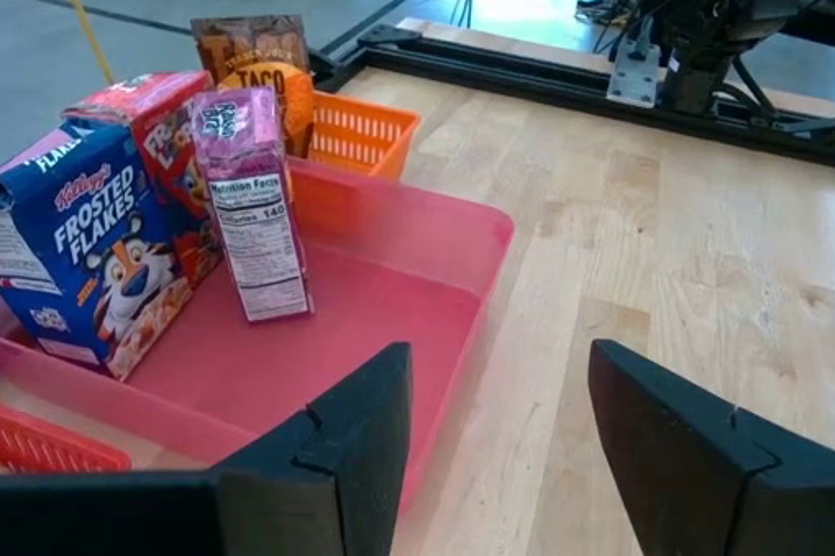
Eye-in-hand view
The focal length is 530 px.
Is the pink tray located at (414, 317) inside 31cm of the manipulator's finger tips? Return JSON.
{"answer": true}
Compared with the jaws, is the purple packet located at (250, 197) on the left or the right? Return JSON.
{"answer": "left"}
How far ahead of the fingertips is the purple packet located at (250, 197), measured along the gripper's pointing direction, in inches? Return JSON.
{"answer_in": 6.2}
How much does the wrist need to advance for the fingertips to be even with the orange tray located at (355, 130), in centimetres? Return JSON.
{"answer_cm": 36.1}
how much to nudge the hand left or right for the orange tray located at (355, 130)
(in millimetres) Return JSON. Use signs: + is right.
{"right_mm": -90}
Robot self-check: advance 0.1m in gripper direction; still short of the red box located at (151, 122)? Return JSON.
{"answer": true}
